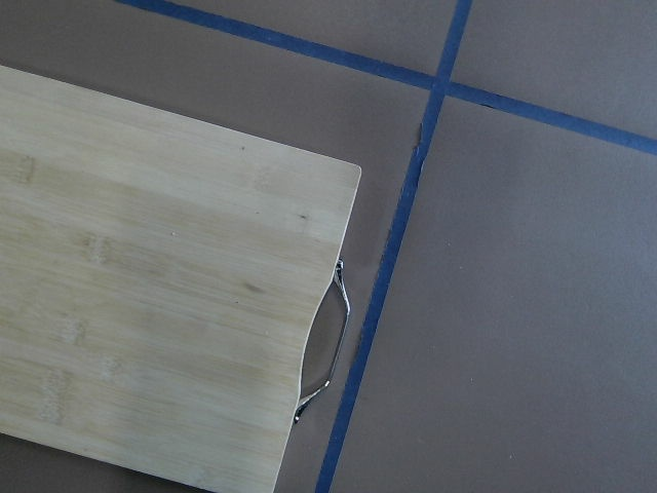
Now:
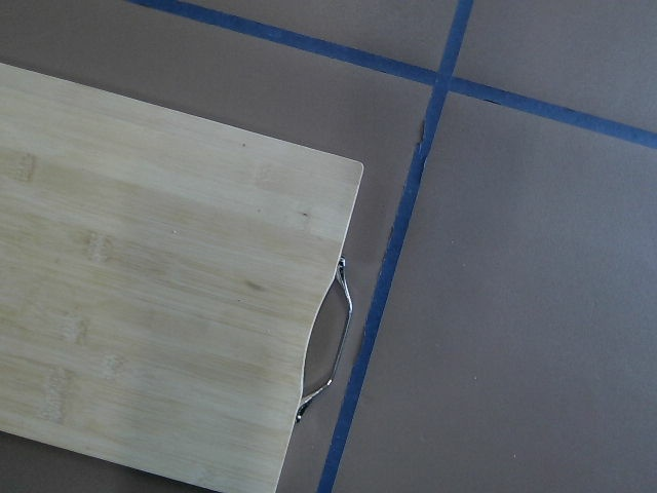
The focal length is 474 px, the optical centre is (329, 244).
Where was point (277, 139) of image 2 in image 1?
[276, 142]
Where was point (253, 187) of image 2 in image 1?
[251, 190]
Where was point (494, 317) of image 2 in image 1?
[490, 319]
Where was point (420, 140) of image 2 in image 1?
[417, 143]
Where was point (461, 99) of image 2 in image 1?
[458, 103]
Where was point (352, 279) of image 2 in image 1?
[350, 281]
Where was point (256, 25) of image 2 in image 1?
[255, 29]
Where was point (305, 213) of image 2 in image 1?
[303, 215]
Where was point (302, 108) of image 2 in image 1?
[300, 111]
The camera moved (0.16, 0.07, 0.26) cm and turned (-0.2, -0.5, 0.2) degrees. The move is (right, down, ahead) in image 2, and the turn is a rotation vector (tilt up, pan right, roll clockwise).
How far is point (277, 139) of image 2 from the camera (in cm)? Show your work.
In image 1: (276, 142)
Lens distortion: small
With the camera's turn undone = (276, 142) rotated by (0.2, 0.5, -0.2) degrees = (280, 141)
Parallax in x = 280 - 277 = 3 px, too small to triangulate
Depth by eye: about 32.3 cm
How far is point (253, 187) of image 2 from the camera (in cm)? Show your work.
In image 1: (251, 190)
Lens distortion: small
With the camera's turn undone = (251, 190) rotated by (0.2, 0.5, -0.2) degrees = (255, 189)
Parallax in x = 255 - 253 = 2 px, too small to triangulate
Depth by eye: about 32.1 cm
